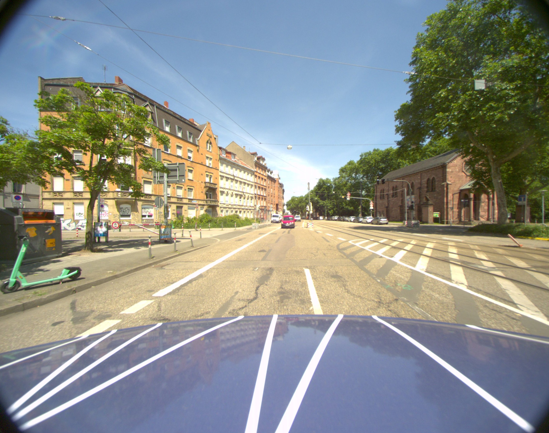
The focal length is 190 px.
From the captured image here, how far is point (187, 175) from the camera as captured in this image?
111 ft

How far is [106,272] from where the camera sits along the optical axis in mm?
5897

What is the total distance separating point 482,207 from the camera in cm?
3079

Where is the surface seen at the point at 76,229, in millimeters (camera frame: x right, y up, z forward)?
(-15430, -872, 14965)

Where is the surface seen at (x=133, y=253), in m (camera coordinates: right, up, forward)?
(-6.51, -1.59, 8.83)

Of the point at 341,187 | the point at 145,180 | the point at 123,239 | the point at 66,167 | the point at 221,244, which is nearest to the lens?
the point at 66,167

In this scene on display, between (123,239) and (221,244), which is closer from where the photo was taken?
(221,244)

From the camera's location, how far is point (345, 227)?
22351 millimetres

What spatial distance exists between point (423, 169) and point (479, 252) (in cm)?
3428

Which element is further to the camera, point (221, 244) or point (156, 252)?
point (221, 244)

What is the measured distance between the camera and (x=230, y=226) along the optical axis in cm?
2643

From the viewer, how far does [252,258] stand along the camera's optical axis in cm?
811

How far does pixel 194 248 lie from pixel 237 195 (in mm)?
38472

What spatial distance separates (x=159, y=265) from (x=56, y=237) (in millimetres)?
3652

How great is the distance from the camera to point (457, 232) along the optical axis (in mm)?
16388

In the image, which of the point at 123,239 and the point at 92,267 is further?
the point at 123,239

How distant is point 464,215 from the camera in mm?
24721

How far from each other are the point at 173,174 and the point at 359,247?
11.5m

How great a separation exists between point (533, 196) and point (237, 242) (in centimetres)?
8123

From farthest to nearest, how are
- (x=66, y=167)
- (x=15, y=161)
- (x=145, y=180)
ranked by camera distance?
(x=145, y=180) > (x=66, y=167) > (x=15, y=161)

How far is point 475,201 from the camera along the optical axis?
30.8m

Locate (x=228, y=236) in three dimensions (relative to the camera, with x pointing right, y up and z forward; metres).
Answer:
(-4.21, -1.56, 17.13)

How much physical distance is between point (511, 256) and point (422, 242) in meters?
3.47
